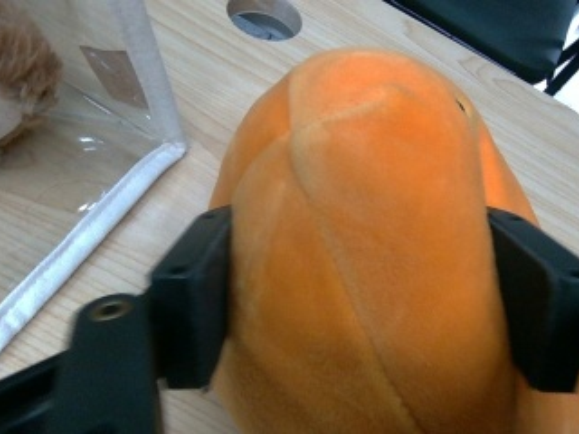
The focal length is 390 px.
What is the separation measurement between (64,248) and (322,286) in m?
0.13

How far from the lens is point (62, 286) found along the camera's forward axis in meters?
0.16

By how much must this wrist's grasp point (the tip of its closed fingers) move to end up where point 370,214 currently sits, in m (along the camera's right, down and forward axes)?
(0.000, -0.007, -0.032)

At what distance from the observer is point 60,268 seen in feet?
0.52

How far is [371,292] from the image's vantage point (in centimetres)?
7.6

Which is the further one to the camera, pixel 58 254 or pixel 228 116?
pixel 228 116

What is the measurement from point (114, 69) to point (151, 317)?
0.12 meters

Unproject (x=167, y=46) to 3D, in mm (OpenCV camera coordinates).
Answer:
(-69, -98, 229)

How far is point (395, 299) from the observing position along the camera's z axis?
0.07 metres

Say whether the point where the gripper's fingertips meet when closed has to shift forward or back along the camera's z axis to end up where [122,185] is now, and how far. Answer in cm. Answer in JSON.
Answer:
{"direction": "forward", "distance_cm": 6.6}

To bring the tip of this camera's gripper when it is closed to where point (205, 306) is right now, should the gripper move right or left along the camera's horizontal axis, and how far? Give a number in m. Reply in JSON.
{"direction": "left", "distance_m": 0.032}

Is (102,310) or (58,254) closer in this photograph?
(102,310)

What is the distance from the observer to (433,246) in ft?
0.25

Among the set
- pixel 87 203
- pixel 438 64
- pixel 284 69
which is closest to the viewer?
pixel 87 203

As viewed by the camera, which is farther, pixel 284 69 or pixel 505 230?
pixel 284 69

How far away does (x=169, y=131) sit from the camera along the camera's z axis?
18.4cm

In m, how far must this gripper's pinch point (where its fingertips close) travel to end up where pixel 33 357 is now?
0.12

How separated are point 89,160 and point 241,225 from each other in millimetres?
126

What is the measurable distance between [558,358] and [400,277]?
3.0 centimetres

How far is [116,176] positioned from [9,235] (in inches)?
1.83

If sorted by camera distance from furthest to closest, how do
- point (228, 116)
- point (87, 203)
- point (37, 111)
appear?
point (228, 116) → point (87, 203) → point (37, 111)

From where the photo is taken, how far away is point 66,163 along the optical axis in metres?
0.18

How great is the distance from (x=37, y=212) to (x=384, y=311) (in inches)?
6.12

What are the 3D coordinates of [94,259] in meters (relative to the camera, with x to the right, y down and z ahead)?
(-0.078, 0.017, 0.165)

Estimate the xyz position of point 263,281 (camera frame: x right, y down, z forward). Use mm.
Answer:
(-5, 14, 84)

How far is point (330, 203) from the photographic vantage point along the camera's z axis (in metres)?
0.08

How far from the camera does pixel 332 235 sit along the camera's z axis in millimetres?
80
